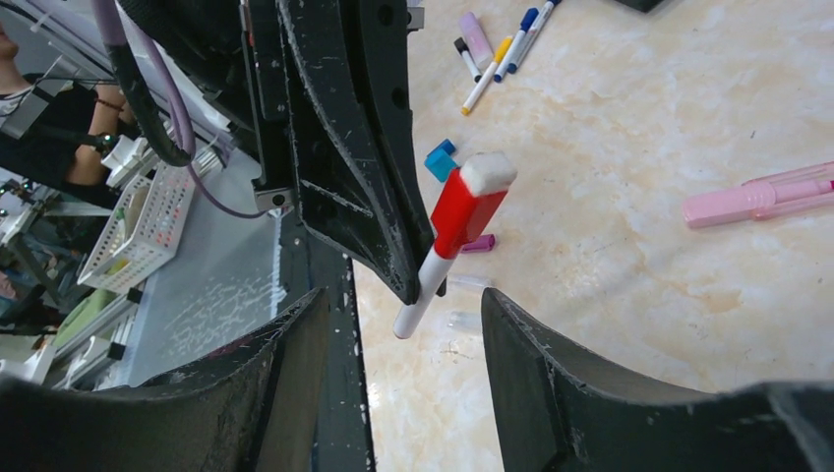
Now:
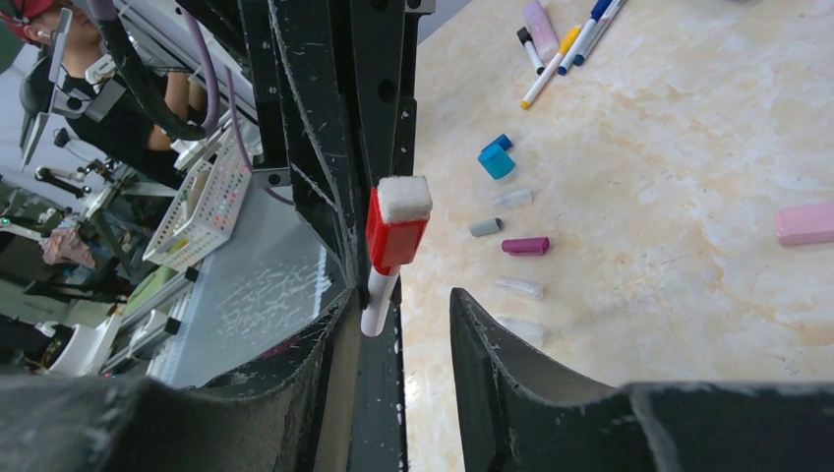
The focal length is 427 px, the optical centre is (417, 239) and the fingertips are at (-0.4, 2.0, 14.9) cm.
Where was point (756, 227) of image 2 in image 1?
[670, 214]
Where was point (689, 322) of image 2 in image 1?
[620, 301]
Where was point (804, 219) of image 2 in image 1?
[706, 205]
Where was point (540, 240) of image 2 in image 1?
[486, 237]
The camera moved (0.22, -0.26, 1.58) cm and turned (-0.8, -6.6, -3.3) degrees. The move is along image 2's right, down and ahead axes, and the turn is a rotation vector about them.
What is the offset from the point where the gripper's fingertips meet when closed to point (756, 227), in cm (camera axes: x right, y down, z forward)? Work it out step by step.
Same point in image 1: (670, 214)
Lens distortion: small, but the parallax is too slight for a reliable depth
Estimated depth ≈ 26.2 cm
Right of the camera ≈ 21.2 cm
Down from the camera ≈ -0.7 cm
From the fingertips = (right, down, depth) − fingertips = (21.2, -0.7, 26.2) − (-0.4, 2.0, 14.9) = (21.6, -2.7, 11.3) cm
If I closed now, would that point be between the fingertips? no
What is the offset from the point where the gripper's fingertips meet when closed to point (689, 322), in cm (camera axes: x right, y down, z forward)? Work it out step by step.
Same point in image 1: (620, 301)
Lens distortion: small, but the parallax is too slight for a reliable depth
Estimated depth ≈ 25.9 cm
Right of the camera ≈ 16.8 cm
Down from the camera ≈ 5.1 cm
From the fingertips = (right, down, depth) − fingertips = (16.8, 5.1, 25.9) − (-0.4, 2.0, 14.9) = (17.2, 3.1, 11.0) cm
If I closed now, would that point be between the fingertips? no
